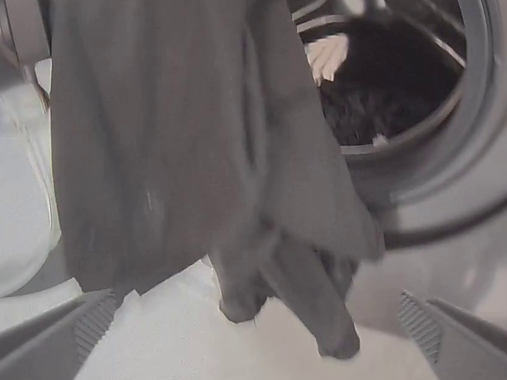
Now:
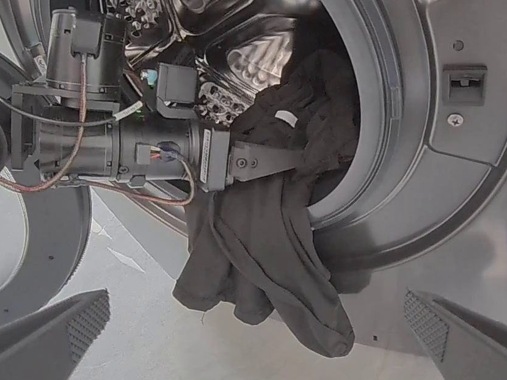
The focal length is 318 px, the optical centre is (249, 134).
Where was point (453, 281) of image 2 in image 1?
out of view
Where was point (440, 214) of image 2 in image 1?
out of view
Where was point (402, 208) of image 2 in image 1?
[479, 176]
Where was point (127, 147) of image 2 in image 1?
moved
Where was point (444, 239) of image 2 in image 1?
out of view
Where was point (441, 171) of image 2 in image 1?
out of view
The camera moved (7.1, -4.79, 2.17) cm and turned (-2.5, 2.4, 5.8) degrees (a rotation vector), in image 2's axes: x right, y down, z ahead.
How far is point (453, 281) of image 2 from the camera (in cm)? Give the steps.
In image 1: out of view, so can't triangulate
Estimated depth ≈ 23.1 cm
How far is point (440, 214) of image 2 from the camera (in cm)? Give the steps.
In image 1: out of view, so can't triangulate
Estimated depth ≈ 19.6 cm
